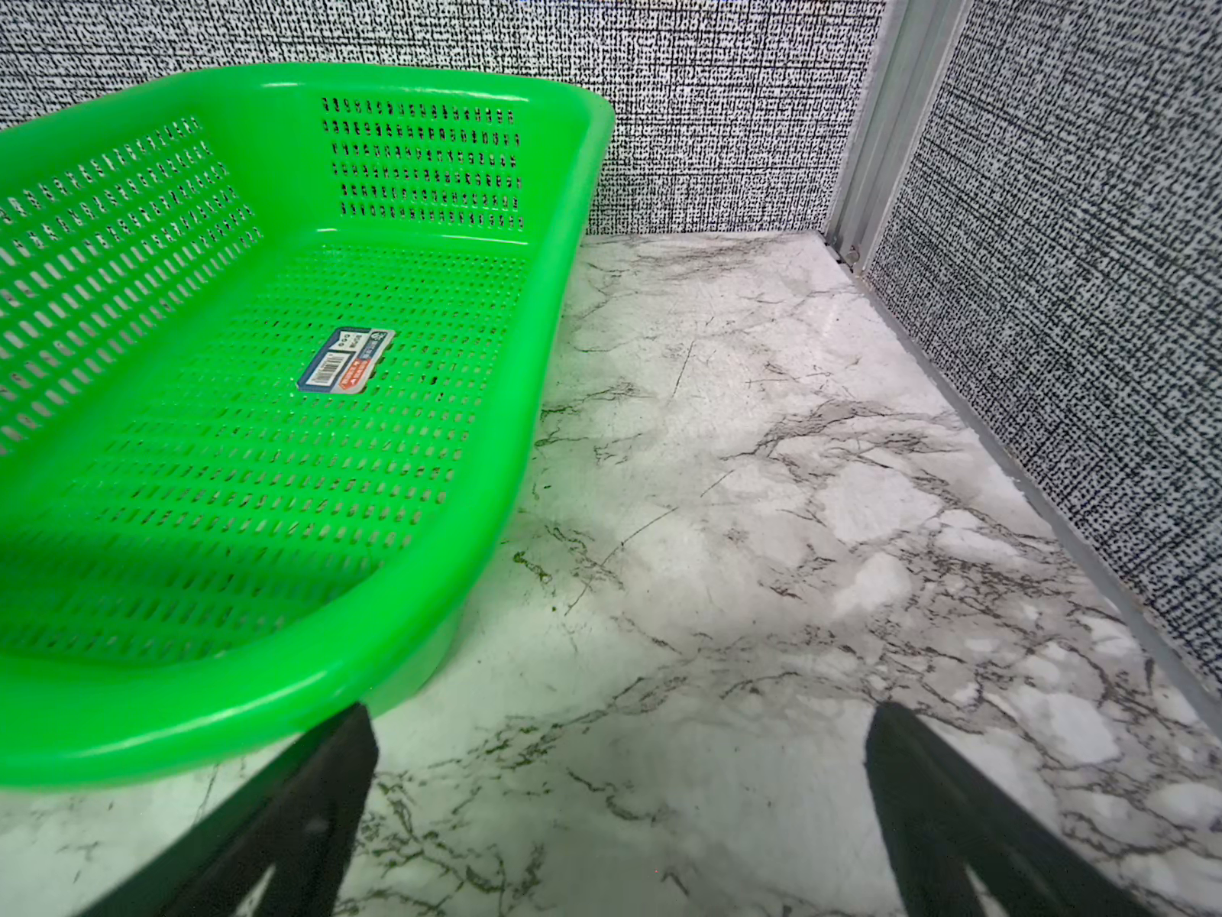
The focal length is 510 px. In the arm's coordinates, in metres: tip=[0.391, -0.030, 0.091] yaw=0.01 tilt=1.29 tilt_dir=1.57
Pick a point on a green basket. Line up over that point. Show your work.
Green basket: at (201, 545)
Going straight down, the gripper lands at: (617, 847)
Gap right in the image ≈ -0.166 m
Gap up in the image ≈ 0.089 m
Image right, in the arm's axes = (cos(yaw), sin(yaw)) = (cos(0.01), sin(0.01)) = (1.000, 0.010)
Image up, in the arm's axes = (-sin(yaw), cos(yaw)) = (-0.010, 1.000)
Move = gap right · image right + gap up · image up = -0.166 · (1.000, 0.010) + 0.089 · (-0.010, 1.000) = (-0.167, 0.087) m
Goal = tip + move = (0.391, -0.030) + (-0.167, 0.087) = (0.224, 0.057) m
Distance to move = √((-0.167)² + 0.087²) = 0.188 m
Lined up before moving (within 0.02 m)? 0.188 ≥ 0.02, so no
